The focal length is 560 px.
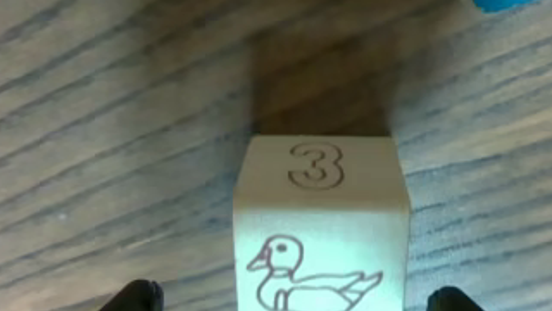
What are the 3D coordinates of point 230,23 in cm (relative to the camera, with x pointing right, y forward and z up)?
(-0.9, 11.2, 2.7)

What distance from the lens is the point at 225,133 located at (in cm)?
12.2

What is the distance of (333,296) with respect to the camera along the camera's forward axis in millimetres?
101

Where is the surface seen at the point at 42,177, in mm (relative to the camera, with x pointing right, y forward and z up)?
(-53, 131, -5)

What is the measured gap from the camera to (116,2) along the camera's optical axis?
0.112 meters

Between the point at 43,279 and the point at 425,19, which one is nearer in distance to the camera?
the point at 425,19

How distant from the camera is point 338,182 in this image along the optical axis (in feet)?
0.331

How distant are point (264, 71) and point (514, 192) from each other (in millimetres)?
62

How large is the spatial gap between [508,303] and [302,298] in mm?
63

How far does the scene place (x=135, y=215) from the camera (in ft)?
0.437

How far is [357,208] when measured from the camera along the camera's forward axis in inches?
3.72

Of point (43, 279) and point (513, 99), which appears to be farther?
point (43, 279)

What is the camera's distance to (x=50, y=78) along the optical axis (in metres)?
0.120

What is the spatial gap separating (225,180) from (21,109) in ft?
0.152

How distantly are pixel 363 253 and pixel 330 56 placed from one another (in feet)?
0.133

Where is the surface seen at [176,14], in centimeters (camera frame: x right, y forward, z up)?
(-2.0, 11.2, 2.8)

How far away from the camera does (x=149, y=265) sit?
0.139 metres

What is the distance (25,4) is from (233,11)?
42 millimetres

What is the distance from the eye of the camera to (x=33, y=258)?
0.141m

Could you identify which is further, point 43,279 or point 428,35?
point 43,279

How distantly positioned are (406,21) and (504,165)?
39mm
